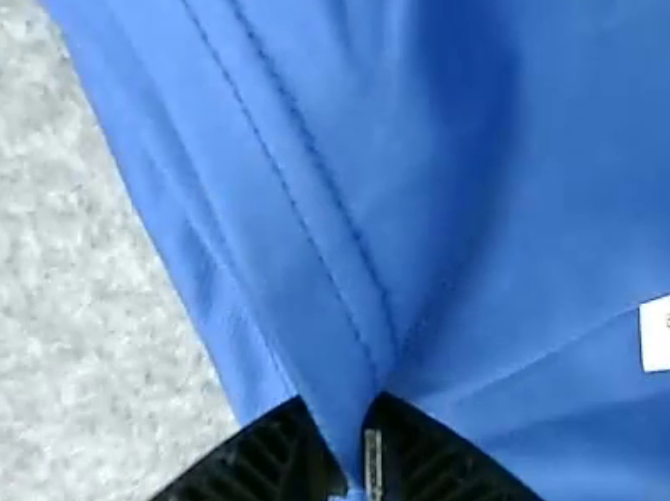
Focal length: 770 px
Q1. Quick one: depth of pixel (437, 486)? Roughly is fine.
A1. Looks like 4 inches.

Q2. Which has the larger distance to the camera, pixel (446, 491) or pixel (58, 186)?
A2. It's pixel (58, 186).

Q3. Which object has the greater depth, pixel (36, 398) or pixel (144, 186)?
A3. Probably pixel (36, 398).

Q4. Camera distance of pixel (611, 437)? Roughly is fine.
A4. The depth is 6 inches.

Q5. Does pixel (97, 183) sit beyond the 10 inches mark from the camera? (yes/no)
A5. No

Q6. Estimate the true distance between pixel (97, 183) and pixel (36, 398). Roughly is fine.
A6. The distance is about 2 inches.

